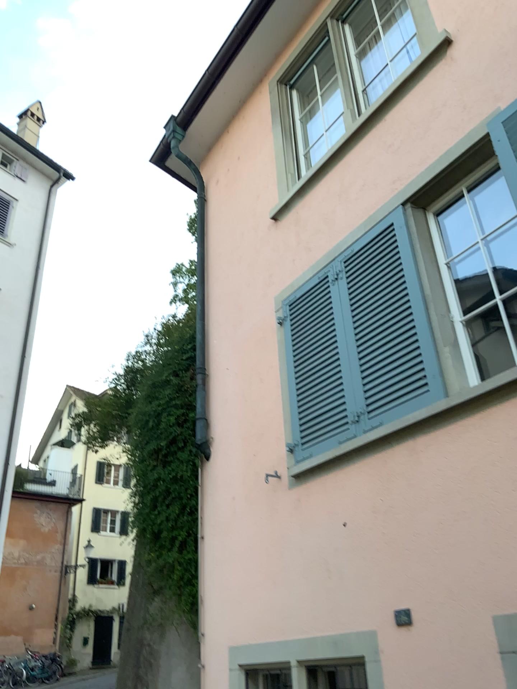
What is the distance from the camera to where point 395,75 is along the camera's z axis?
4277 millimetres

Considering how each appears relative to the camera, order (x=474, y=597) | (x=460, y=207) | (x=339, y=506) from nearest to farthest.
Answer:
(x=474, y=597) → (x=339, y=506) → (x=460, y=207)

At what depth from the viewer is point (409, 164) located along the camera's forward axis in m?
3.95

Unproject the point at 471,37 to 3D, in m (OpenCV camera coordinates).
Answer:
(1.37, -1.98, 3.73)

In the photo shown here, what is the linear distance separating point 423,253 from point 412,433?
3.85ft

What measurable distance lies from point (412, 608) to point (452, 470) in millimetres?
762

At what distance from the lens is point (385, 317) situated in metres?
3.80

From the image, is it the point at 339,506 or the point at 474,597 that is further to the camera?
the point at 339,506

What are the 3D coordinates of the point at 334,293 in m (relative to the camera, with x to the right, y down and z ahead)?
(0.56, -0.37, 4.31)

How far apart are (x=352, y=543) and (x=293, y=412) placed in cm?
115

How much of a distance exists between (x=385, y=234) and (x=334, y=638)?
2622 mm

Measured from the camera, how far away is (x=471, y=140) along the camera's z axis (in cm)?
353

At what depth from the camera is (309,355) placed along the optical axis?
14.4 ft

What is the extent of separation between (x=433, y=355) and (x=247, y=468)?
6.68ft

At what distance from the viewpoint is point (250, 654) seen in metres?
4.09

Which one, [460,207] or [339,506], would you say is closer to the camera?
[339,506]

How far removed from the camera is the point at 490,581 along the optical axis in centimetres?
275

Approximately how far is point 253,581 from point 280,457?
944 mm

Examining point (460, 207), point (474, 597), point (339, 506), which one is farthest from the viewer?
point (460, 207)

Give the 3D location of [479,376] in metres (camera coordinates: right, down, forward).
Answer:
(1.21, 0.19, 3.17)

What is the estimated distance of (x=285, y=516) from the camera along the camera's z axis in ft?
13.7

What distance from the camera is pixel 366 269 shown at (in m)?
4.08
